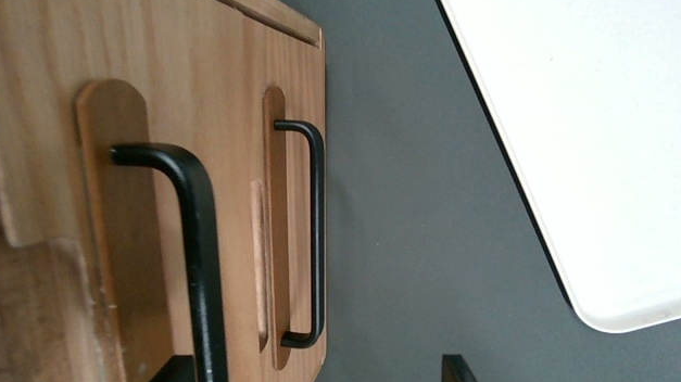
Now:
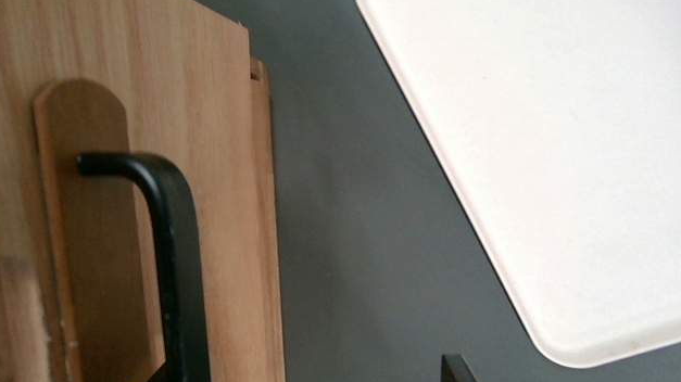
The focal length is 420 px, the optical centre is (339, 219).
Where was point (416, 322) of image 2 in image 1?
[461, 289]
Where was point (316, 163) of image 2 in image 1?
[371, 133]
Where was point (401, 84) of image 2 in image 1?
[466, 58]
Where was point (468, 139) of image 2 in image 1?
[529, 117]
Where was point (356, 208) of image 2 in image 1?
[410, 179]
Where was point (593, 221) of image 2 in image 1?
[641, 200]
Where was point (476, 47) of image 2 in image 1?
[546, 25]
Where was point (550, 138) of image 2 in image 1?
[609, 119]
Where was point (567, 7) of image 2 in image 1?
out of view
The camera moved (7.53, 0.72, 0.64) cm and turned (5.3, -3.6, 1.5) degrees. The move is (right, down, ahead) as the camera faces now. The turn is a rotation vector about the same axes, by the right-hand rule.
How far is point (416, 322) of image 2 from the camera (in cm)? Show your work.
Match in image 1: (461, 289)
Lens distortion: small
Corrected for the turn = (461, 289) rotated by (-5.3, 3.6, -1.5) degrees = (495, 328)
Parallax in x = 495 - 416 = 79 px
Pixels from centre = 495 - 339 = 156 px
Depth = (focal length × move right - pixels from centre × move ahead) / parallax = (420 × 7.53 - 156 × 0.64) / 79 = (3162.6 - 99.84) / 79 = 3062.76 / 79 = 38.8 cm
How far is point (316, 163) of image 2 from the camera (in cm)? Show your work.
Match in image 1: (371, 133)
Lens distortion: small
Corrected for the turn = (371, 133) rotated by (-5.3, 3.6, -1.5) degrees = (395, 171)
Parallax in x = 395 - 316 = 79 px
Pixels from centre = 395 - 339 = 56 px
Depth = (focal length × move right - pixels from centre × move ahead) / parallax = (420 × 7.53 - 56 × 0.64) / 79 = (3162.6 - 35.84) / 79 = 3126.76 / 79 = 39.6 cm
